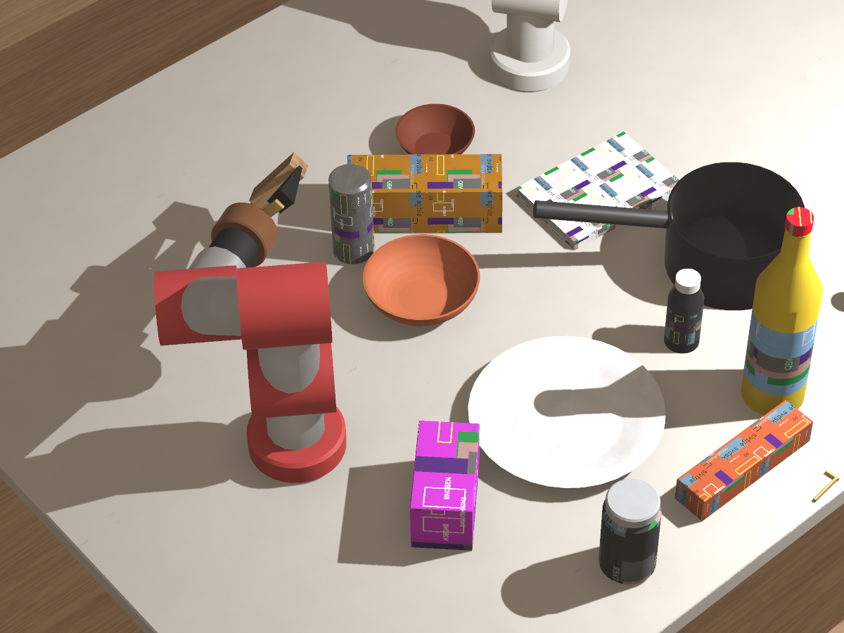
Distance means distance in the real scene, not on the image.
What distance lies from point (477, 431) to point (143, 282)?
52.3 centimetres

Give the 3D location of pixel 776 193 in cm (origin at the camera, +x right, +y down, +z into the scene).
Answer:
(44.7, -15.5, 284.1)

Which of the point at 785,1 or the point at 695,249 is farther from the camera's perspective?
the point at 785,1

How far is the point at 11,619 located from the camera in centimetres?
335.6

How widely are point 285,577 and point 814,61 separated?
1106mm

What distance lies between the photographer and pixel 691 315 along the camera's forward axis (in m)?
2.701

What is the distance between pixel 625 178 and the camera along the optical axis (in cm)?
293.6

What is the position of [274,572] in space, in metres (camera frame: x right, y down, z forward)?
(-0.166, 0.289, 2.541)

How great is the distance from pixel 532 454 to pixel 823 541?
94.0 centimetres

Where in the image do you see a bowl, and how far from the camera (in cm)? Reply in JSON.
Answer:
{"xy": [421, 279], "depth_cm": 283.5}

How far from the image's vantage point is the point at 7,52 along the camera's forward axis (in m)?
4.214

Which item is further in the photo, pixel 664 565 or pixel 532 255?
pixel 532 255

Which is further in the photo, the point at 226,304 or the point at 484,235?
the point at 484,235

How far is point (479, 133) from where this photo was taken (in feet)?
9.905

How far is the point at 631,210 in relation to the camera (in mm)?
2772

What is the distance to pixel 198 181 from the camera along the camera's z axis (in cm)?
296.6

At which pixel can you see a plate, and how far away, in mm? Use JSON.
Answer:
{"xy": [567, 411], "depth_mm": 2687}

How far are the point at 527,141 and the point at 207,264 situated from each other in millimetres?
554

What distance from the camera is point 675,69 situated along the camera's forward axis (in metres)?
3.099
